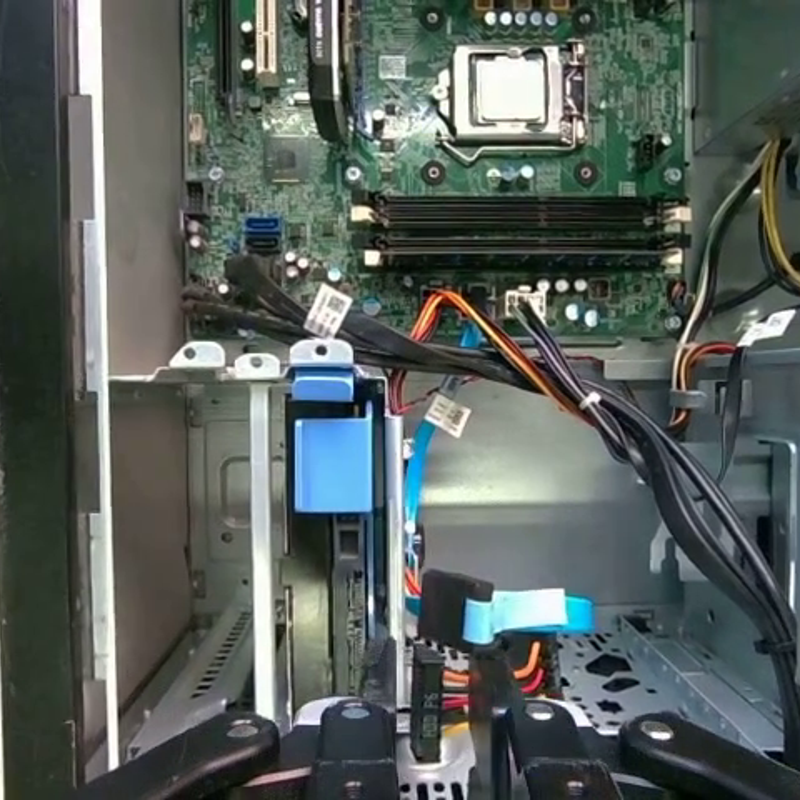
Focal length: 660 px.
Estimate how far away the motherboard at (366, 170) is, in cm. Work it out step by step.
Real size ≈ 24.3 cm
Opposite edges: (185, 170), (684, 170)
Size in pixels = 684 − 185 = 499 px
Depth = focal length × real size / size in pixels = 660 × 24.3 / 499 = 32.1 cm
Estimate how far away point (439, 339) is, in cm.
32.2
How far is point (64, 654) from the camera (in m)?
0.166
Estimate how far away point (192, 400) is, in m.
0.334
